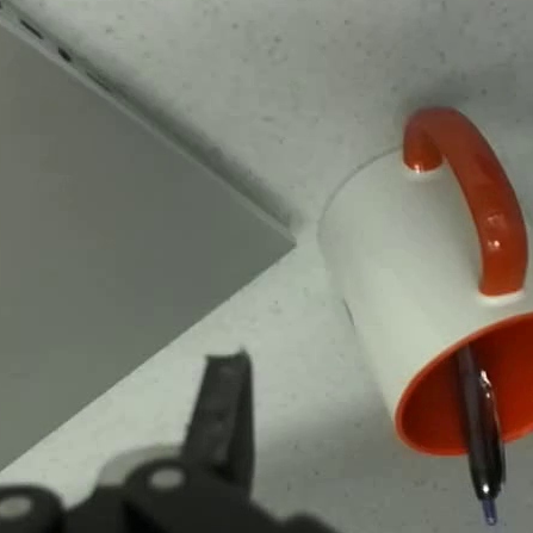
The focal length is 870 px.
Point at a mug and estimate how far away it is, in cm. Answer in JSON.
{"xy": [452, 282], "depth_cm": 30.4}
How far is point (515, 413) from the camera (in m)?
0.357
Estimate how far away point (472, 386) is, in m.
0.342
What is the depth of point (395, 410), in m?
0.313
